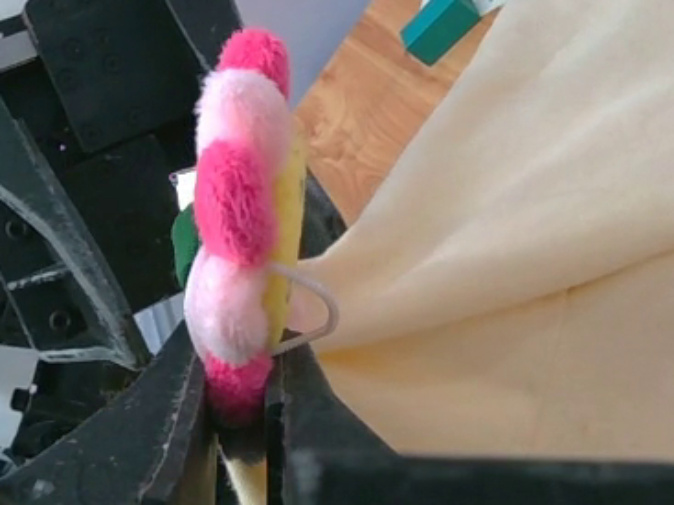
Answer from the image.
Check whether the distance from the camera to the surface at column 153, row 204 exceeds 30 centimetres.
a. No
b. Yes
a. No
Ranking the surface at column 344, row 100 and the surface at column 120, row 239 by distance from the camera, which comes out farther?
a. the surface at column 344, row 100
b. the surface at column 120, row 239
a. the surface at column 344, row 100
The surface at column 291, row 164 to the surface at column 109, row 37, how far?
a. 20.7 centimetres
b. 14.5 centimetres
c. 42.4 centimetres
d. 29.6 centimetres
b. 14.5 centimetres
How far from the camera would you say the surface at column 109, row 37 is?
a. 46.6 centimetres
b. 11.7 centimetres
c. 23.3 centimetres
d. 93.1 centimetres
c. 23.3 centimetres
